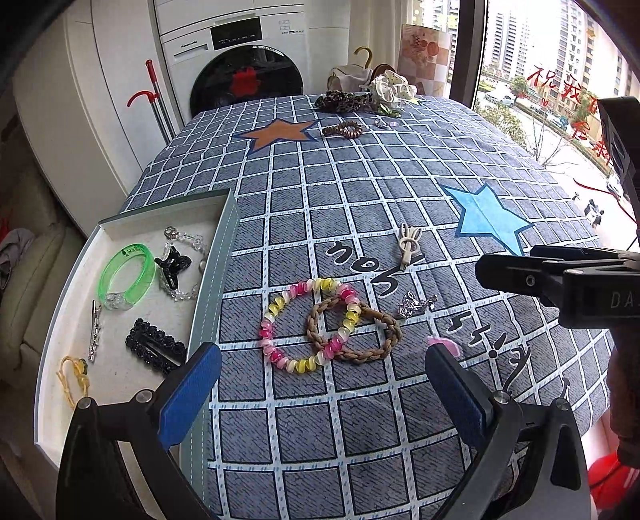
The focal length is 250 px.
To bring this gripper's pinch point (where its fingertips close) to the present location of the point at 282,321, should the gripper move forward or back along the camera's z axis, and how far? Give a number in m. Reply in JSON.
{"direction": "forward", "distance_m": 0.043}

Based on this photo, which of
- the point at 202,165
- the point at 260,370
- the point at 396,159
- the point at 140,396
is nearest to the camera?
the point at 140,396

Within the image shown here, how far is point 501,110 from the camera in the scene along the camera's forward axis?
109.84 inches

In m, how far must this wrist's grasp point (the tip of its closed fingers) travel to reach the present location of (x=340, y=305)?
0.051

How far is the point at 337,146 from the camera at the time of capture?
0.320 meters

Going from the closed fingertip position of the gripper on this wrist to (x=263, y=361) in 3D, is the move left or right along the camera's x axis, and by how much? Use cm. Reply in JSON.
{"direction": "left", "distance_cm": 4.0}

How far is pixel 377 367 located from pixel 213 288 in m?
0.126

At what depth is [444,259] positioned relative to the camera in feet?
0.644

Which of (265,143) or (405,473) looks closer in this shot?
(405,473)

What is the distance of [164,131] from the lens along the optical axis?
64.2 cm

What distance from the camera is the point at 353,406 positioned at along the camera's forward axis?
13.6 centimetres

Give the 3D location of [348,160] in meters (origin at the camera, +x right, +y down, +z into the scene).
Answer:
(0.033, -0.146, 0.293)

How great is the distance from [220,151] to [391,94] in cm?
33.3

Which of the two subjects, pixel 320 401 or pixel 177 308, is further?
pixel 177 308

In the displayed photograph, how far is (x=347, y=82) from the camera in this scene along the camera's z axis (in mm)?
757

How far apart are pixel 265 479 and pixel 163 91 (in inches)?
45.67

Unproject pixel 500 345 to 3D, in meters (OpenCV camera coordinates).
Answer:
(0.135, 0.054, 0.146)

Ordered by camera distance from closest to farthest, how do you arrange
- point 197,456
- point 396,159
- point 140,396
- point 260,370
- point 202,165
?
point 140,396 < point 197,456 < point 260,370 < point 396,159 < point 202,165

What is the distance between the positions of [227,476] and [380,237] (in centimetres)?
22.3

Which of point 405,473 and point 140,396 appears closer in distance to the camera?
point 140,396

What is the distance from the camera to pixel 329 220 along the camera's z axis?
230 mm

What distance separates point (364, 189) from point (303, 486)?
0.270m

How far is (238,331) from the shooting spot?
0.169 m

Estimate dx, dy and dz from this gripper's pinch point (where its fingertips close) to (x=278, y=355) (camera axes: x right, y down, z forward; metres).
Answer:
(-0.028, 0.018, 0.020)

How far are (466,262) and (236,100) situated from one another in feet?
3.427

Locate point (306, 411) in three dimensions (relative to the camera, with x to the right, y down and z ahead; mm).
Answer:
(-10, 85, 137)

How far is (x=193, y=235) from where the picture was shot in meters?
0.223
